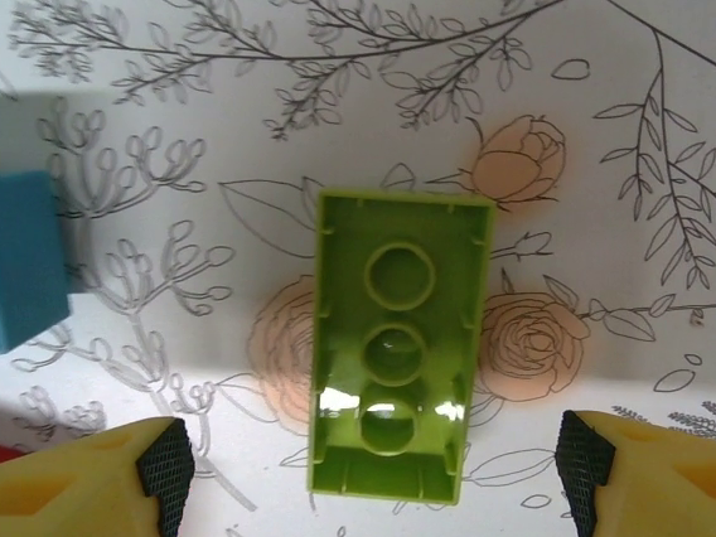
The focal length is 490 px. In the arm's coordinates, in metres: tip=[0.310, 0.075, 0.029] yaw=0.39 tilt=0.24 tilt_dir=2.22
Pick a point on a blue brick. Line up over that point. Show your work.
Blue brick: pixel (5, 256)
Going straight down, the gripper lands at: (376, 412)
Gap right in the picture ≈ -0.065 m
Gap up in the picture ≈ 0.036 m
Picture right, in the arm's axes = (cos(yaw), sin(yaw)) = (cos(0.39), sin(0.39)) = (0.925, 0.380)
Picture up, in the arm's axes = (-sin(yaw), cos(yaw)) = (-0.380, 0.925)
Move = gap right * picture right + gap up * picture up = -0.065 * (0.925, 0.380) + 0.036 * (-0.380, 0.925) = (-0.074, 0.009) m
New position = tip + move = (0.310, 0.075) + (-0.074, 0.009) = (0.236, 0.084) m
Length of the move = sqrt((-0.074)^2 + 0.009^2) = 0.075 m
Lined up before moving (within 0.02 m)? 0.075 >= 0.02, so no
